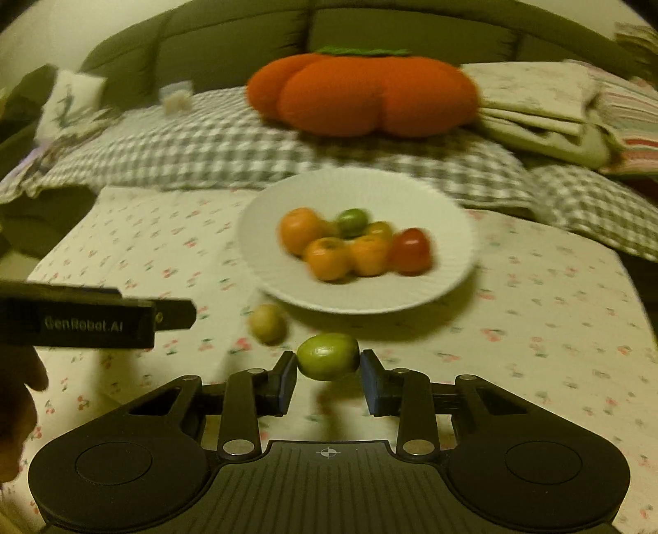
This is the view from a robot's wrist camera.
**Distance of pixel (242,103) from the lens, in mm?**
approx. 563 mm

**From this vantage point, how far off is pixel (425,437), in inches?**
approx. 2.4 in

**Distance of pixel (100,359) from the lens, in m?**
approx. 0.204 m

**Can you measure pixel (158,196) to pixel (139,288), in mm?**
approx. 196 mm

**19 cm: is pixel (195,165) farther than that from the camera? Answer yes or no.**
yes

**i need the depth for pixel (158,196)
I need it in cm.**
approx. 39.1 cm

